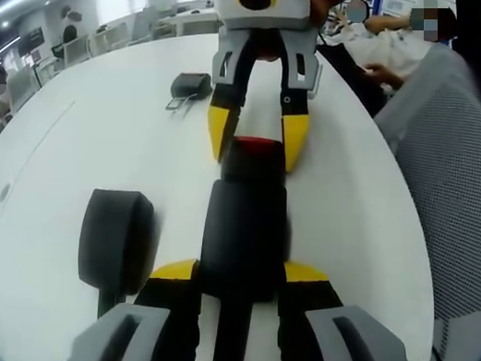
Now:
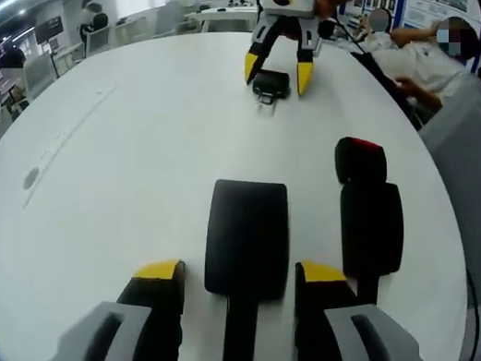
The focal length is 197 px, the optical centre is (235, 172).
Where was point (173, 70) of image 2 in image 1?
[120, 79]
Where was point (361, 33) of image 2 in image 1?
[337, 26]
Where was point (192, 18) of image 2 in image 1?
[167, 22]
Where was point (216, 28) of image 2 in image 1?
[191, 30]
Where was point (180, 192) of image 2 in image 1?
[90, 191]
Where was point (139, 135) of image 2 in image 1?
[76, 144]
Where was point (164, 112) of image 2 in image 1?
[99, 121]
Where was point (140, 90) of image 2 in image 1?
[89, 102]
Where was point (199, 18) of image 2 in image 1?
[174, 22]
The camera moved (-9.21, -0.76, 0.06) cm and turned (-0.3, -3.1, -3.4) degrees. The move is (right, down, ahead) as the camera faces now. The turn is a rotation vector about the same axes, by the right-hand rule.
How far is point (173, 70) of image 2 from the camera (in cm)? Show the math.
Same point in image 1: (120, 79)
Lens distortion: too large to triangulate
Estimated depth ≈ 35.4 cm
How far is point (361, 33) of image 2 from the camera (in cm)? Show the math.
Same point in image 1: (337, 26)
Lens distortion: too large to triangulate
Estimated depth ≈ 129.3 cm
